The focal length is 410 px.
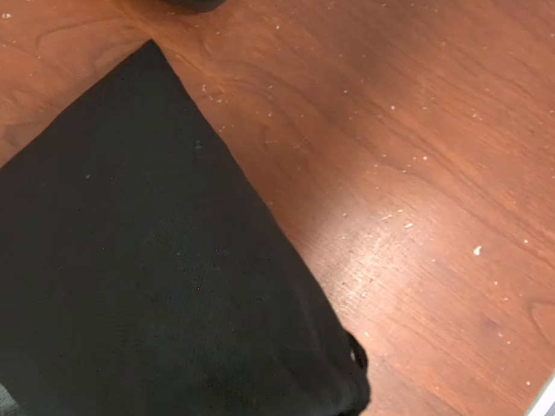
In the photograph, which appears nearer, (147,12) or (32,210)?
(32,210)

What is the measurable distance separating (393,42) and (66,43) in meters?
0.231

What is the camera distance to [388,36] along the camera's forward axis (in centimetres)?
32.5

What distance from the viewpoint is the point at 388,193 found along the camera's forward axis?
1.078 feet

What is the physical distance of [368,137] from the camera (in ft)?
1.060

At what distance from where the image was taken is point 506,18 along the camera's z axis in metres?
0.348

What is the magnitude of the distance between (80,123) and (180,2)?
0.097m

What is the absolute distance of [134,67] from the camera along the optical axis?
26.7 cm

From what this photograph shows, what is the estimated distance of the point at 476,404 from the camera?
35.2 cm

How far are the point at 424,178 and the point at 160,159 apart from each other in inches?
7.78

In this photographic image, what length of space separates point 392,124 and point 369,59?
0.152 feet

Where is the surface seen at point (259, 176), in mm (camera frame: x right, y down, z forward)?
(-16, -20, 302)

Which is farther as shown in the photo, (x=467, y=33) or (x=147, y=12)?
(x=467, y=33)

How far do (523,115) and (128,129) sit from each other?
0.289 m

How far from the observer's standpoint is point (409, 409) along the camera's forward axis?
1.107 ft

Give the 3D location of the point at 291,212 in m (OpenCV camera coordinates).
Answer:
(0.007, 0.005, 0.309)

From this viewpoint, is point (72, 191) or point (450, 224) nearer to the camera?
point (72, 191)

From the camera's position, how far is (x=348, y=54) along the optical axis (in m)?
0.317

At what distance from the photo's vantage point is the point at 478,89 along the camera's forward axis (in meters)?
0.344

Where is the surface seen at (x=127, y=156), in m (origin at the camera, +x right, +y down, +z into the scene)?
(-0.096, -0.031, 0.248)

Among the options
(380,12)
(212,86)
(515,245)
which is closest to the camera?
(212,86)

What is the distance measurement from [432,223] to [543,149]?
0.097 m

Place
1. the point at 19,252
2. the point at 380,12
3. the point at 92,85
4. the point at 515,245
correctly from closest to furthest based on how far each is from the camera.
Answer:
the point at 19,252 → the point at 92,85 → the point at 380,12 → the point at 515,245
